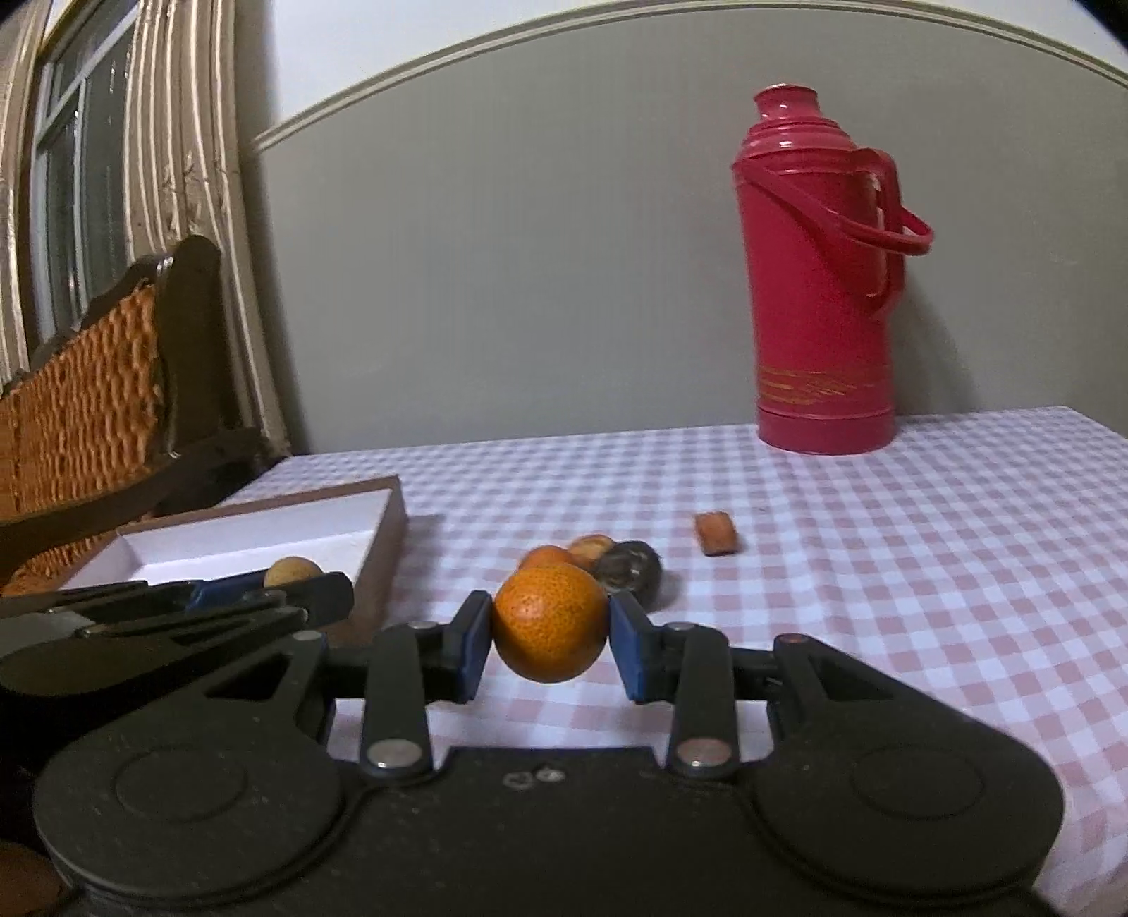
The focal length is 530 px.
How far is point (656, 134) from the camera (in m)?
0.50
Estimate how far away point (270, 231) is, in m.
0.68
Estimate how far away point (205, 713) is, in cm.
5.6
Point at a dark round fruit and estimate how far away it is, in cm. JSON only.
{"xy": [632, 565], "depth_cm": 26.9}
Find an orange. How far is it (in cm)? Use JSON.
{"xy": [550, 612], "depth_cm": 12.7}
